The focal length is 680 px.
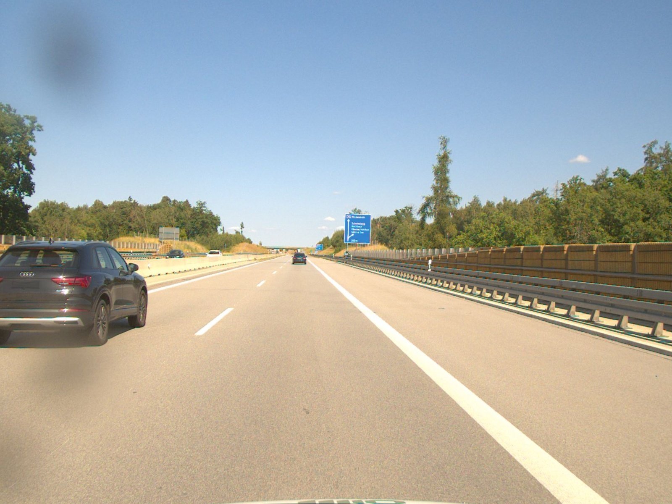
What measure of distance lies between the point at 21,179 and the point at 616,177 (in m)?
59.9

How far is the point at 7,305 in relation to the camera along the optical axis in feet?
24.9

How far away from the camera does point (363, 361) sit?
9.47 m

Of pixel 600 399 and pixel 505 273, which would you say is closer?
pixel 600 399

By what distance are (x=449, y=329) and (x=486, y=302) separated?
26.6 ft

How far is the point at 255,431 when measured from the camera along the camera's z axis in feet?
18.8

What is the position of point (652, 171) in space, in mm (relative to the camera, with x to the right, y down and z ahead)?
(33090, -8063, 71924)

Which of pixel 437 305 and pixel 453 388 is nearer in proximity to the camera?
pixel 453 388

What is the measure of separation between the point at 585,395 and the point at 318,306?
11999mm

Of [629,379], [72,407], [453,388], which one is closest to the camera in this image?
[72,407]

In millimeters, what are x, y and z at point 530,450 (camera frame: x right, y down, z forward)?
(1515, 1479, 5347)

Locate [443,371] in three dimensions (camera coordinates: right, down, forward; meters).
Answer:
(1.39, 1.48, 8.85)

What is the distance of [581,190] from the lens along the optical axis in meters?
76.2

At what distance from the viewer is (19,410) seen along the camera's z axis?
6342 mm

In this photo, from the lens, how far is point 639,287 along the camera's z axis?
44.5 ft

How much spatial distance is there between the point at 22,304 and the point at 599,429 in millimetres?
6216

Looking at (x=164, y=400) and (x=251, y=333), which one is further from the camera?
(x=251, y=333)

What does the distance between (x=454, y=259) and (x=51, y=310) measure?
2787 centimetres

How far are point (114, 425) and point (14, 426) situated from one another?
85 cm

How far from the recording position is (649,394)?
24.9 feet

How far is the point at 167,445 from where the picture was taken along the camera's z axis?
5.26 m

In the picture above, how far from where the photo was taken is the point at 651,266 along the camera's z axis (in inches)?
607

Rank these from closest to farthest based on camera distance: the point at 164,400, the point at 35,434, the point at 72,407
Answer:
the point at 35,434, the point at 72,407, the point at 164,400
